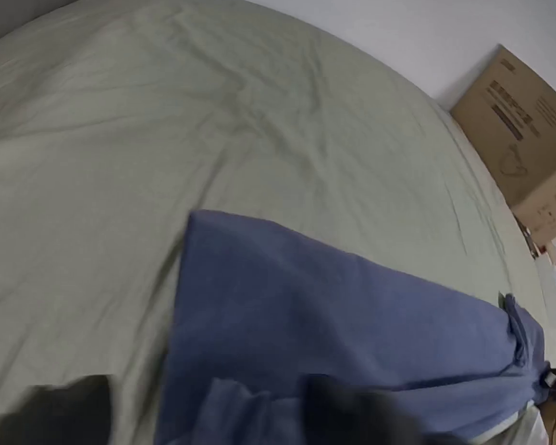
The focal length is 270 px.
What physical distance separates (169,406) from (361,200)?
24.3cm

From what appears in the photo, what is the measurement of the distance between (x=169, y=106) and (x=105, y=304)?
7.61 inches

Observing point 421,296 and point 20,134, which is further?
point 421,296

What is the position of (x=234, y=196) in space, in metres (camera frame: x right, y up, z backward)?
(-0.031, 0.019, -0.199)

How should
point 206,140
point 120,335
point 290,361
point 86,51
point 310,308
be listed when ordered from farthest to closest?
1. point 86,51
2. point 206,140
3. point 310,308
4. point 290,361
5. point 120,335

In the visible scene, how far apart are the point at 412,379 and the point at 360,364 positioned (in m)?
0.06

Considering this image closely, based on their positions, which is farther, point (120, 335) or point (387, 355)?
point (387, 355)

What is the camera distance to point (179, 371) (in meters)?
0.12

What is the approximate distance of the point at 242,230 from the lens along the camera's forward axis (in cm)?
18.2

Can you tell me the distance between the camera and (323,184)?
25.7 cm

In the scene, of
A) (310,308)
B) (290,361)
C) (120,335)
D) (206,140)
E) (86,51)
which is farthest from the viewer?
(86,51)

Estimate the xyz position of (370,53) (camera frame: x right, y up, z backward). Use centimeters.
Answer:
(41.5, 68.8, -97.9)

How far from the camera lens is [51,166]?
14.5 cm

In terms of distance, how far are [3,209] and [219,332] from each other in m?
0.16

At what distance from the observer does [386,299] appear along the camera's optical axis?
208 mm

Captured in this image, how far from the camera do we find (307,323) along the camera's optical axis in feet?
0.54

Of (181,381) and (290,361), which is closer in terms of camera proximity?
(181,381)

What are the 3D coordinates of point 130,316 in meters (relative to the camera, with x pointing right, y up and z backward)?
(-0.075, -0.048, -0.121)

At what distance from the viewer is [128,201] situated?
0.16 metres

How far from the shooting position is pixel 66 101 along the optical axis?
0.19 meters

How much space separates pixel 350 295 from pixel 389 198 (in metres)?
0.16

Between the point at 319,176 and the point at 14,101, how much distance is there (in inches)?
12.14

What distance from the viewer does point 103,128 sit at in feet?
0.60
